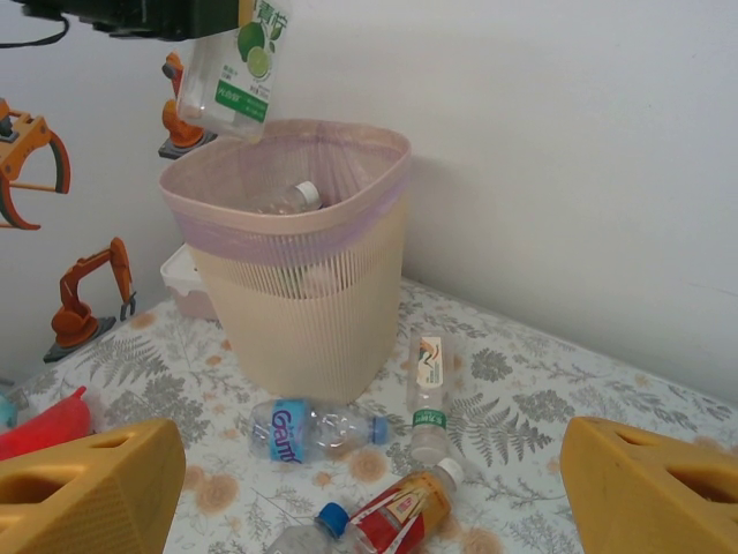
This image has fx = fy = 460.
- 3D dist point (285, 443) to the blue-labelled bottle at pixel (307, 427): 3.1 centimeters.
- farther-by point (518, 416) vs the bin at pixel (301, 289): 11.9 centimeters.
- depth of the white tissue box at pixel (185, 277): 71.4 centimeters.
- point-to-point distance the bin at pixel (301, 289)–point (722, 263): 50.6 centimeters.
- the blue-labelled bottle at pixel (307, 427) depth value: 52.7 centimeters.
